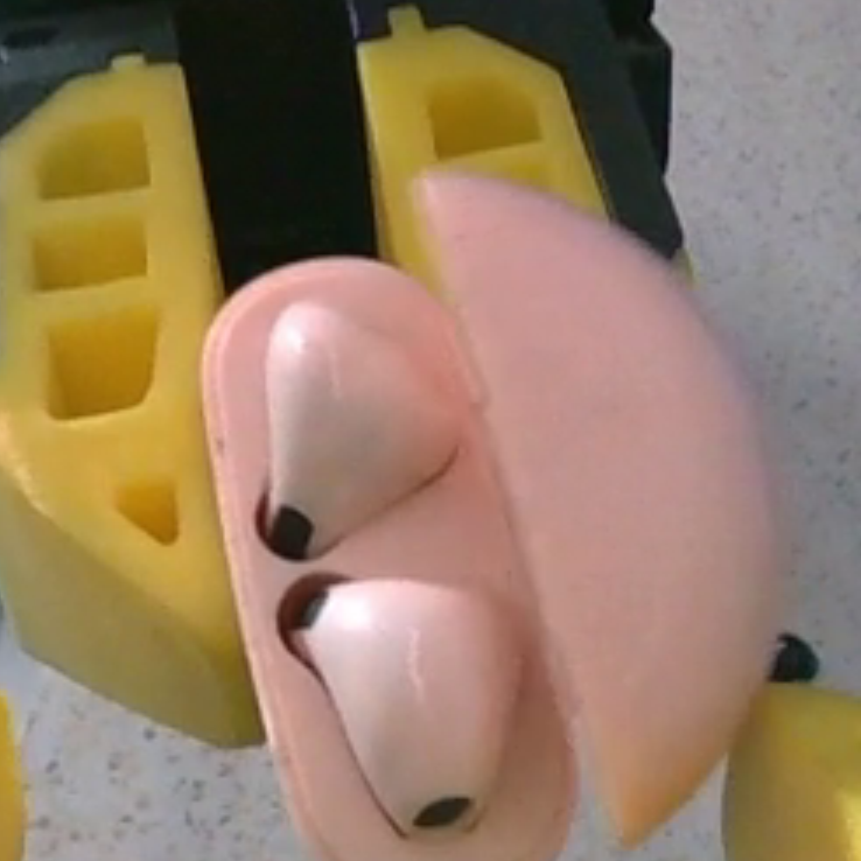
Let me know the depth of the lid.
Answer: About 8.6 cm
Let me know the depth of the open pink case.
Answer: About 9.0 cm
width of the lid?
Answer: About 1.6 cm
The lid: how long?
Answer: About 3.8 cm
I want to know how far the lid at (x=610, y=516) is from the open pink case at (x=428, y=859).
Answer: About 2.7 cm
